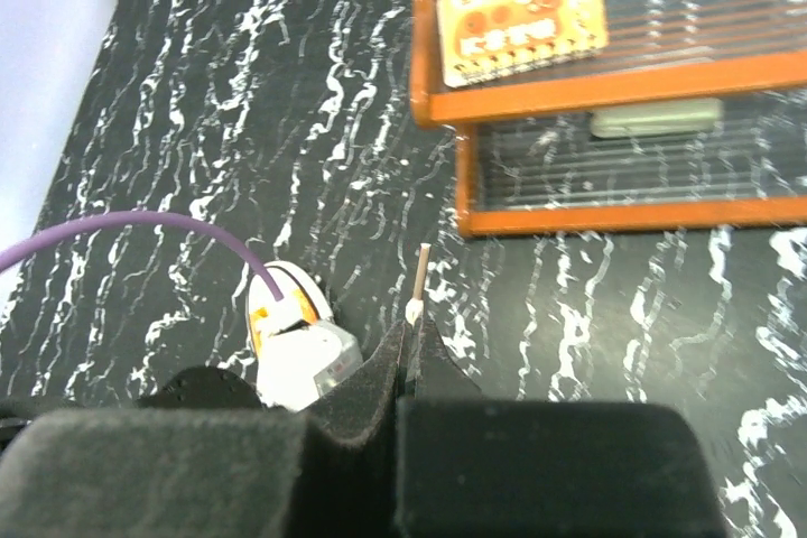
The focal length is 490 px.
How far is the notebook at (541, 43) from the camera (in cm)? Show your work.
Real size: about 11.0 cm
Edge pixels: (441, 43), (606, 43)
Size in the image = 606 - 441 = 165 px
Distance from the camera = focal length * real size / size in the image = 490 * 11.0 / 165 = 32.7 cm
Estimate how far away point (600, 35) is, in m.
0.31
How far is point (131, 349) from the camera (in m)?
0.56
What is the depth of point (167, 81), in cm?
63.5
